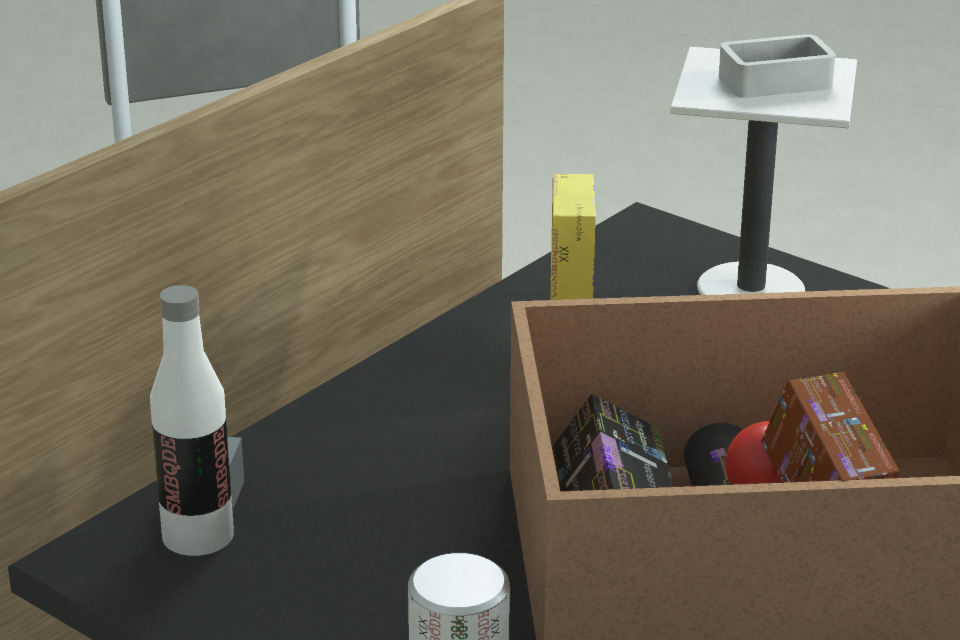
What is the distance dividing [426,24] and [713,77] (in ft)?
1.215

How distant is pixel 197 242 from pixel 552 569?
690 mm

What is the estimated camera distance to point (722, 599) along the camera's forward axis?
154.8 centimetres

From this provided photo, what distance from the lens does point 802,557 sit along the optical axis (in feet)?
5.034

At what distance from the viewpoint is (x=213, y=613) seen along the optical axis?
1.654 meters

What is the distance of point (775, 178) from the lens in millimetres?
4527

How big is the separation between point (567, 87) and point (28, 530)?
3130 mm

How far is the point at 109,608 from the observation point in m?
1.659

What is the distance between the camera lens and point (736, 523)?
1.515 m

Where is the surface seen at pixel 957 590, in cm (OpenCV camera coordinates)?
(36.0, 20.4, 156.0)

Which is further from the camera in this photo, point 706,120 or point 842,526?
point 706,120

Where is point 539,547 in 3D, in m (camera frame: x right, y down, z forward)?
(0.045, 0.172, 1.569)

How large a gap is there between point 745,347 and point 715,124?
10.022ft

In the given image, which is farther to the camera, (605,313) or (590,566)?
(605,313)

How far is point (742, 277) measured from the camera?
6.917 ft

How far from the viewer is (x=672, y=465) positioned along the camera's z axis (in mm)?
1835

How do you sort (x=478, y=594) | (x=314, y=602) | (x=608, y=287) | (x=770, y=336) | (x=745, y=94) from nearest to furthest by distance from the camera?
(x=478, y=594) < (x=314, y=602) < (x=770, y=336) < (x=745, y=94) < (x=608, y=287)
